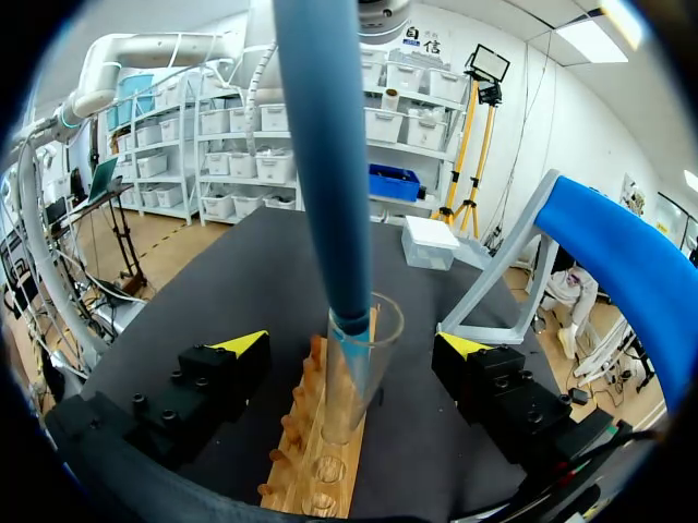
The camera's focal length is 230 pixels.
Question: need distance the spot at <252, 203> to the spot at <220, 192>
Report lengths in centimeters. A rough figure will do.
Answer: About 60 cm apart.

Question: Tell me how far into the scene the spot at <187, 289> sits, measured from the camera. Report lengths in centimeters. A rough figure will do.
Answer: Close to 32 cm.

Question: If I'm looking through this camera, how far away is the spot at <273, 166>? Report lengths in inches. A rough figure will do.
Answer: Estimated at 64 in.

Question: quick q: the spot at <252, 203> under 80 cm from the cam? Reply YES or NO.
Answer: NO

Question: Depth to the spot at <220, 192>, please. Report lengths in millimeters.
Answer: Around 2152 mm.

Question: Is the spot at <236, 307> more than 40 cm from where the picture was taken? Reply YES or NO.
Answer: NO

